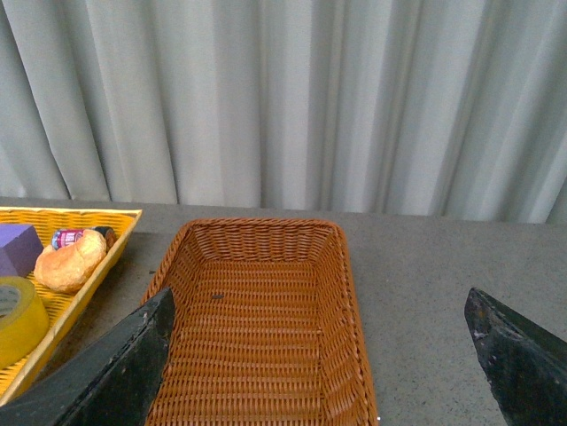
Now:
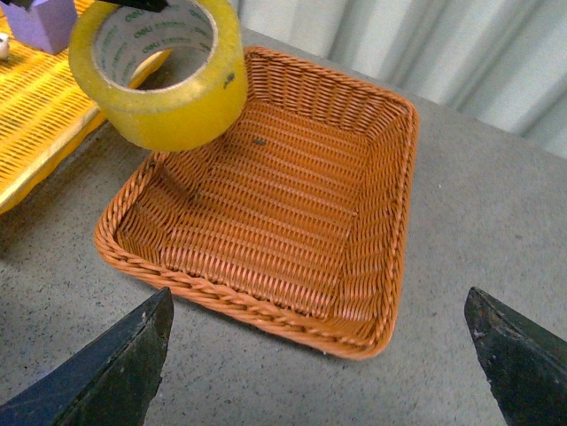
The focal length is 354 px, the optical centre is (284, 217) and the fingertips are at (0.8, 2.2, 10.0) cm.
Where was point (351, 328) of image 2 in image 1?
out of view
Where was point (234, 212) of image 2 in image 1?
[208, 369]
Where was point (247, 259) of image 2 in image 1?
[232, 411]
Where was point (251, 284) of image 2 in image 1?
out of view
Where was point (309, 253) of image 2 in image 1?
[288, 384]
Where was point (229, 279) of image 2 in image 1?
out of view
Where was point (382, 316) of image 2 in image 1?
[364, 422]
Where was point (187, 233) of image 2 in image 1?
[168, 406]
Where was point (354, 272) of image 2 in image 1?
[332, 387]
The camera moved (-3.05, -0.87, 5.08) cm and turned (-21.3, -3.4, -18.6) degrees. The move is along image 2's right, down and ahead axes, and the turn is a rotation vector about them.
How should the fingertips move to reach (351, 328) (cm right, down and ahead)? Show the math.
Match in image 1: out of view, so can't triangulate
Depth by eye: about 28.2 cm
Right of the camera = (x - centre x) * depth / focal length = (351 - 284) * 28.2 / 354 = 5.3 cm
Down from the camera = (y - centre y) * depth / focal length = (328 - 217) * 28.2 / 354 = 8.8 cm
Offset = (right, down, depth) - fingertips = (5.3, 8.8, 28.2) - (0.8, 2.2, 10.0) = (4.5, 6.6, 18.2) cm
Between the fingers? no
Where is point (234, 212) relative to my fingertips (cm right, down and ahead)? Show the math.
Match in image 1: (208, 369)
Lens distortion: small
With the camera's turn undone = (208, 369) rotated by (21.3, 3.4, 18.6) degrees = (214, 205)
Parallax in x = 214 - 234 = -20 px
Pixels from centre = 214 - 284 = -70 px
Depth = (focal length * move right - pixels from centre * move ahead) / parallax = (354 * (-3.05) - (-70) * 5.08) / (-20) = (-1079.7 - (-355.6)) / (-20) = -724.1 / (-20) = 36.2 cm
Right of the camera = (x - centre x) * depth / focal length = (234 - 284) * 36.2 / 354 = -5.1 cm
Down from the camera = (y - centre y) * depth / focal length = (212 - 217) * 36.2 / 354 = -0.5 cm
Offset = (right, down, depth) - fingertips = (-5.1, -0.5, 36.2) - (0.8, 2.2, 10.0) = (-5.9, -2.7, 26.2) cm
Between the fingers? no
